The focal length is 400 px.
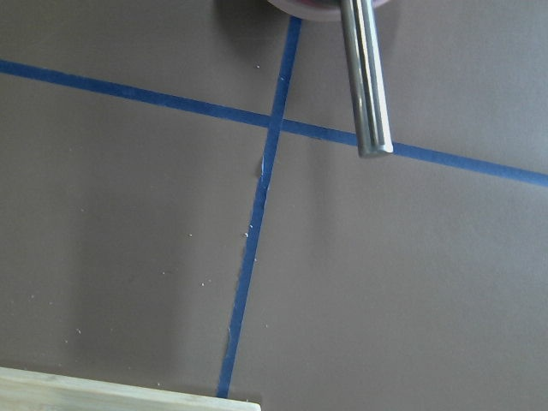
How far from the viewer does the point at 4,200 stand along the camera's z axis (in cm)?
32.4

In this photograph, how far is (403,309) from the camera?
1.147ft

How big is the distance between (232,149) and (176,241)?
0.090 m

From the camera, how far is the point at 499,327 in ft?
1.169

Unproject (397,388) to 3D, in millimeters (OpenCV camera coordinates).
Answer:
(110, 165, 355)

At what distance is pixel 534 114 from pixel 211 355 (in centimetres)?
35.0

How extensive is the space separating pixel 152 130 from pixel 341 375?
0.267 metres

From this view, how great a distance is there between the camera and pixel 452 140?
341 millimetres

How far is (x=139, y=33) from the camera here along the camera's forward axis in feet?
1.048

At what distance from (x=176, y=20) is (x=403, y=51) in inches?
7.45

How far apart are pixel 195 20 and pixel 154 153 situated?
11.3 cm

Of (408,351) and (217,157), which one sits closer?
(217,157)

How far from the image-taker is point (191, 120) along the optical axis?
1.072 ft

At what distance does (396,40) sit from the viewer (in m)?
0.332

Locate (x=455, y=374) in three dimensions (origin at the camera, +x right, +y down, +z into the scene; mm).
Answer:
(163, 154, 357)

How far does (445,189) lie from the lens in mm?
344

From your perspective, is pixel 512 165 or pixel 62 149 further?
pixel 512 165

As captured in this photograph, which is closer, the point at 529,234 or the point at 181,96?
the point at 181,96

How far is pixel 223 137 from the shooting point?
329 mm

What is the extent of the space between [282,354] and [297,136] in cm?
18.9

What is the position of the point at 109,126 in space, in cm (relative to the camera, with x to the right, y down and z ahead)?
(-13.6, -6.4, 32.4)
